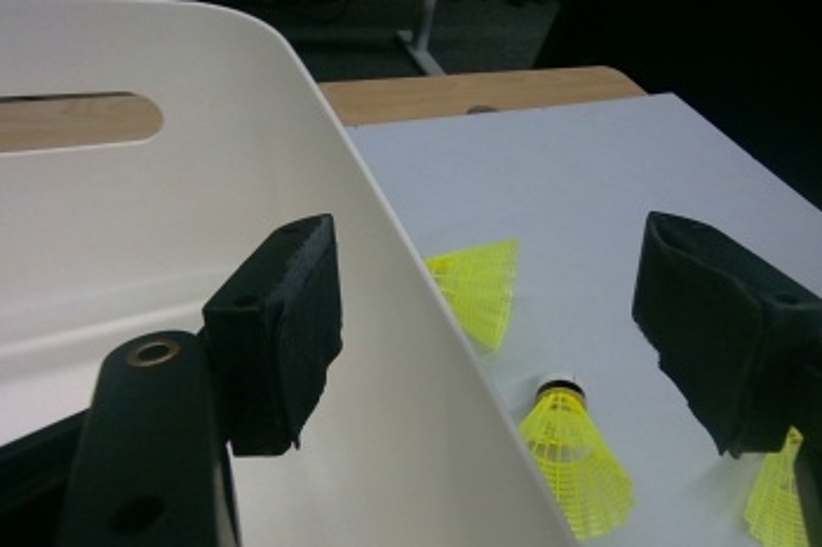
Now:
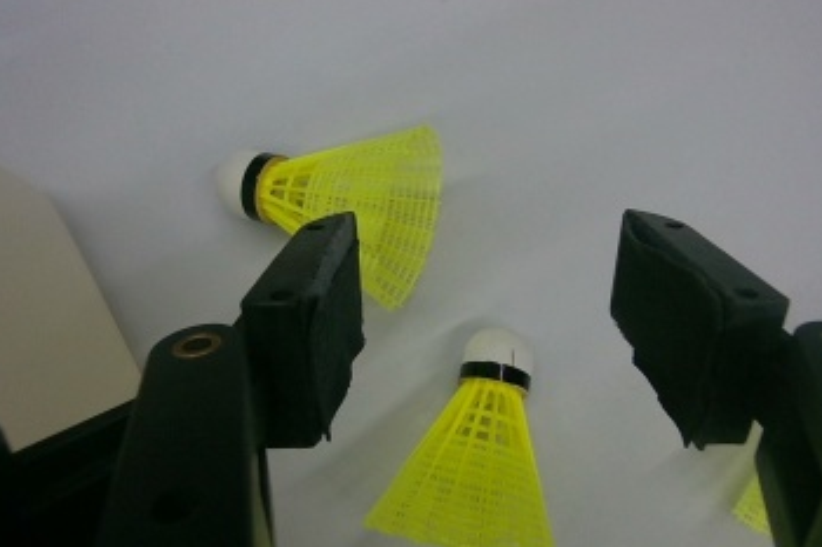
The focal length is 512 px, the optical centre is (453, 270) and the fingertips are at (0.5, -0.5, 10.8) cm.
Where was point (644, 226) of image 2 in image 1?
[671, 229]
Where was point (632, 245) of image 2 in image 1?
[658, 247]
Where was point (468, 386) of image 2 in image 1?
[545, 397]
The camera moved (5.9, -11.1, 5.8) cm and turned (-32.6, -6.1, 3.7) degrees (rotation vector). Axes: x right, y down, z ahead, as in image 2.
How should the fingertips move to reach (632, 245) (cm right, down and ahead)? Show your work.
In image 1: (658, 247)
Lens distortion: small
Without the rotation = (658, 247) rotated by (32.6, 6.1, -3.7) degrees = (771, -125)
Shift in y = -125 - 245 = -370 px
Pixels from centre = -125 - 270 = -395 px
Depth = (focal length * move down - pixels from centre * move ahead) / shift = (512 * (-11.1) - (-395) * 5.8) / (-370) = (-5683.2 - (-2291)) / (-370) = -3392.2 / (-370) = 9.2 cm
Right of the camera = (x - centre x) * depth / focal length = (632 - 453) * 9.2 / 512 = 3.2 cm
Down from the camera = (y - centre y) * depth / focal length = (245 - 270) * 9.2 / 512 = -0.4 cm
Offset = (right, down, depth) - fingertips = (3.2, -0.4, 9.2) - (0.5, -0.5, 10.8) = (2.7, 0.1, -1.6) cm
Would closing now pinch that exact spot? maybe
